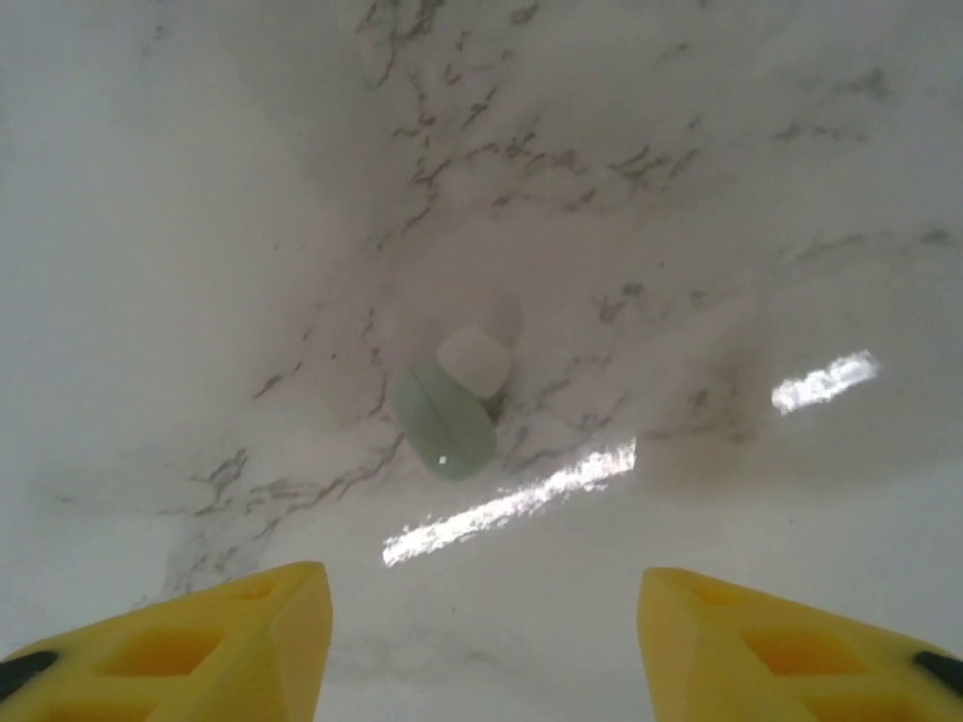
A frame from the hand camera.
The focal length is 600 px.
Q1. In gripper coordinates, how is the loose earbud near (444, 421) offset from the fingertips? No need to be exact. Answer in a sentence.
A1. It needs 0 inches to the left, 1 inch up and 1 inch forward.

